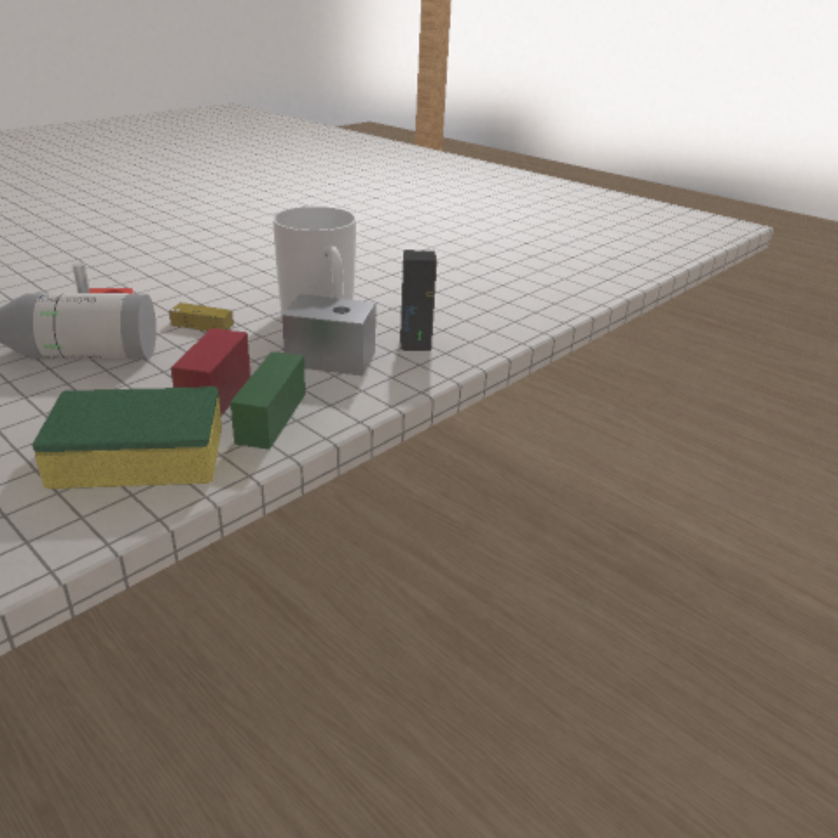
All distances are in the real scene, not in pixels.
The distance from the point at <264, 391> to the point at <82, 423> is 4.8 in.
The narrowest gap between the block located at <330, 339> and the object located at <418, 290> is 0.9 in.
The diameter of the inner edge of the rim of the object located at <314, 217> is 2.9 in.
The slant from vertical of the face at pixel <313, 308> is 90 deg.
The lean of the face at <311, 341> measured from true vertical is 0 deg.
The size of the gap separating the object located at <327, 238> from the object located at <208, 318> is 1.8 in.
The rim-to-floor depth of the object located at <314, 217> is 3.8 in.
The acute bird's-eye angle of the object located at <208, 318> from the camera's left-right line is 15 deg.
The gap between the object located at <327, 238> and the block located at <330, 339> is 0.2 in.
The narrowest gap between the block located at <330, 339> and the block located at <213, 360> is 1.4 in.
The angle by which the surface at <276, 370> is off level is 0 deg.
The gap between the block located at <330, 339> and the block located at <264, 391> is 1.7 in.
